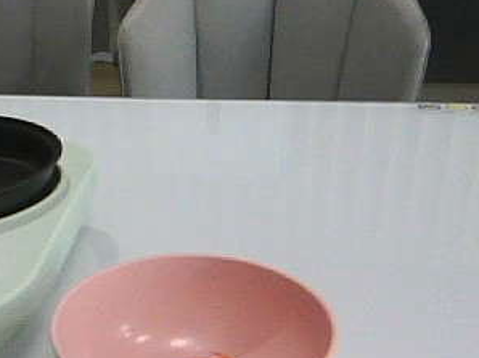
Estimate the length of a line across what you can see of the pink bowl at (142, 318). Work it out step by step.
Real span ≈ 12.7 cm
Edge pixels: (55, 350), (335, 333)
Apparent span = √((335 - 55)² + (350 - 333)²) = 281 px
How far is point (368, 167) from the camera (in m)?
0.70
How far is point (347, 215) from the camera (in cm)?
61.2
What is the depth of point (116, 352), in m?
0.41
